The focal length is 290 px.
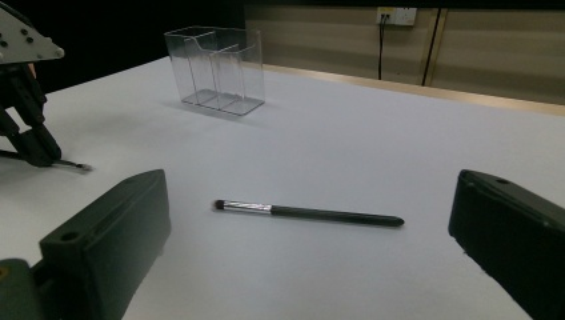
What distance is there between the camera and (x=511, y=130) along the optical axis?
329 millimetres

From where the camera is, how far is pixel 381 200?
244mm

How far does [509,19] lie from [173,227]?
1.488 metres

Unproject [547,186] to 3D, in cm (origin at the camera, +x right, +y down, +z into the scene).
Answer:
(22.9, 2.2, 24.7)

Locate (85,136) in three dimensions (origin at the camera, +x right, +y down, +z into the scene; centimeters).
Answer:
(-24.9, -3.1, 36.7)

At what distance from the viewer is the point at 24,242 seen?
22.6cm

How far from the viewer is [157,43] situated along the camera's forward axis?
942 millimetres

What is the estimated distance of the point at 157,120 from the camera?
1.300ft

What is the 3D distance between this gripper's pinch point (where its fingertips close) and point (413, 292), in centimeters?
12.0

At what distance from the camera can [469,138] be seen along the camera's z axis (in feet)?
1.047

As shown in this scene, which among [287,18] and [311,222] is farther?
[287,18]

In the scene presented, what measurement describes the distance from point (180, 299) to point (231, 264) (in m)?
0.038

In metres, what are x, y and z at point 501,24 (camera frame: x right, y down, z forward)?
(0.897, -0.553, 1.168)

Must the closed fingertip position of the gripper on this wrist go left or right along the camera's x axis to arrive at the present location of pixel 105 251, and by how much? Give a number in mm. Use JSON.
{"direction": "left", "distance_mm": 45}

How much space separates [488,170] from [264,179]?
0.693 feet

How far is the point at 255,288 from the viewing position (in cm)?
18.3

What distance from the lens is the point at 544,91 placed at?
3.963 ft

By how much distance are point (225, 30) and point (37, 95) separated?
0.239 meters

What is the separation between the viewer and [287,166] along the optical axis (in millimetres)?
292

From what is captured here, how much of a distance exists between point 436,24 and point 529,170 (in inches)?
49.71

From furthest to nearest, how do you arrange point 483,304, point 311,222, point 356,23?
1. point 356,23
2. point 311,222
3. point 483,304

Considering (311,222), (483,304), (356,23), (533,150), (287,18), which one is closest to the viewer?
(483,304)

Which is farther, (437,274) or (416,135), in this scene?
(416,135)

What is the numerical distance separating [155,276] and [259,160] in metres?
0.147

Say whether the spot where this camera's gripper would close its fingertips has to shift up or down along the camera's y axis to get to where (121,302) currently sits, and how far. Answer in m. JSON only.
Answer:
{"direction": "down", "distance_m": 0.024}

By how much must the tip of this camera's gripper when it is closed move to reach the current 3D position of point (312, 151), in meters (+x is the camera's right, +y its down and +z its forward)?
(0.025, -0.018, 0.201)

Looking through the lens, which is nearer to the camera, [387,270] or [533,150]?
[387,270]
